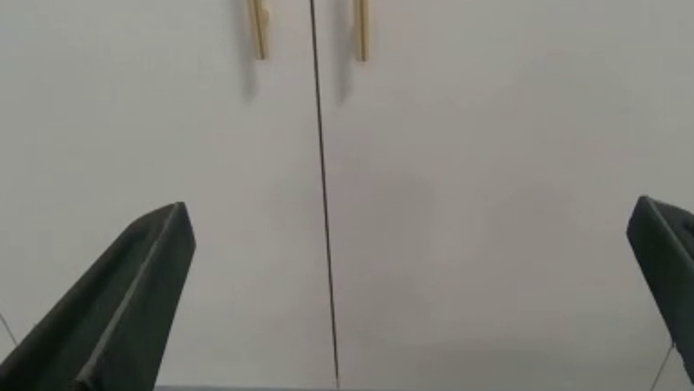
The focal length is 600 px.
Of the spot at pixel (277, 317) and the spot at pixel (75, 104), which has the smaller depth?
The spot at pixel (75, 104) is closer to the camera.
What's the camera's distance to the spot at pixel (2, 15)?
It's 483 mm away.
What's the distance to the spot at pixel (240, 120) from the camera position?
Depth: 520 mm.
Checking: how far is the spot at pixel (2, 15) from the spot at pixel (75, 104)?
Looks like 83 mm.
